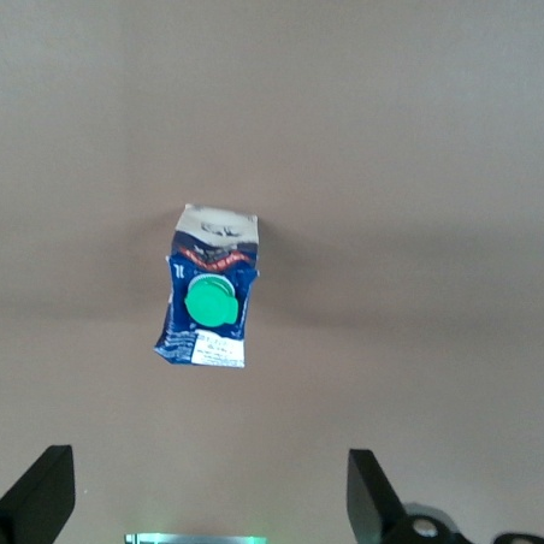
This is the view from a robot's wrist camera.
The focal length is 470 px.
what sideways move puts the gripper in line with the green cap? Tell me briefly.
About 10 mm left.

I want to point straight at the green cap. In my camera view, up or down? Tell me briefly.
Should be up.

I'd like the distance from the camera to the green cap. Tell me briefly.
Around 304 mm.

